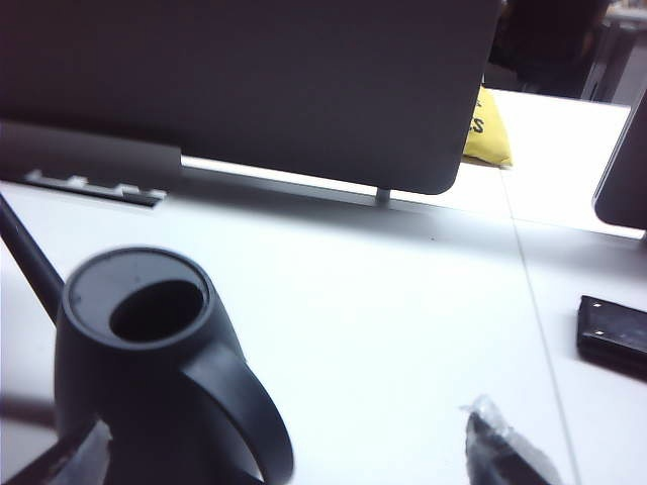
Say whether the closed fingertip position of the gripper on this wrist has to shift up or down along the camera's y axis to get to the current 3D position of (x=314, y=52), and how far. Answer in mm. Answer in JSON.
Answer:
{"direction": "up", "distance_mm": 288}

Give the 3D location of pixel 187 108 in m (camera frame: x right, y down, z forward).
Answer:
(-0.213, -0.199, 0.692)

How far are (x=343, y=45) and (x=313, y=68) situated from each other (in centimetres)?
5.0

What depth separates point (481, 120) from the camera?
2.834 ft

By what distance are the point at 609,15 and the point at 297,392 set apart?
11.112 ft

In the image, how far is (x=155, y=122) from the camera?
2.347 feet

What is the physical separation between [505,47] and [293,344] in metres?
2.783

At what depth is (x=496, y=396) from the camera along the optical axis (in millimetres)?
432

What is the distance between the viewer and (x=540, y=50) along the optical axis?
2.675 m

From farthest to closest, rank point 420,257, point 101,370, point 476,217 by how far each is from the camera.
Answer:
point 476,217, point 420,257, point 101,370

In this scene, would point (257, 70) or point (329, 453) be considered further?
point (257, 70)

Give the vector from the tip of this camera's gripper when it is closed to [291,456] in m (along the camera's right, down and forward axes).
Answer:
(-0.012, 0.083, 0.161)

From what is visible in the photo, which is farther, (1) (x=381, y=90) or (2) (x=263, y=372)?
(1) (x=381, y=90)

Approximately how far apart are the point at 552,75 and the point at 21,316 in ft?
10.126

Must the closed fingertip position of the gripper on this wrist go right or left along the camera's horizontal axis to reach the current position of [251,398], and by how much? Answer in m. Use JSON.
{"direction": "left", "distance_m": 0.033}

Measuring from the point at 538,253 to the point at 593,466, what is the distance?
1.027 feet

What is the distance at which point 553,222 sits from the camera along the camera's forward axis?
70.6 cm

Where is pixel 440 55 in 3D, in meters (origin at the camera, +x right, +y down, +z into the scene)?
(0.140, -0.235, 0.582)

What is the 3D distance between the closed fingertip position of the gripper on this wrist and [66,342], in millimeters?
205

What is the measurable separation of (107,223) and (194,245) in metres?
0.129

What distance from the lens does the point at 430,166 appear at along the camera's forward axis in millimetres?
669

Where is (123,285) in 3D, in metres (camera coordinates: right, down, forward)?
(-0.121, 0.026, 0.272)

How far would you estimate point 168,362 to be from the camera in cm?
24.7

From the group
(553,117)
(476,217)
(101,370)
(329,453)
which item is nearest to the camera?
(101,370)

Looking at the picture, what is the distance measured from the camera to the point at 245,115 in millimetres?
681

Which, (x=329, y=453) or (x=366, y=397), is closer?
(x=329, y=453)

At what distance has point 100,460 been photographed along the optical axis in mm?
94
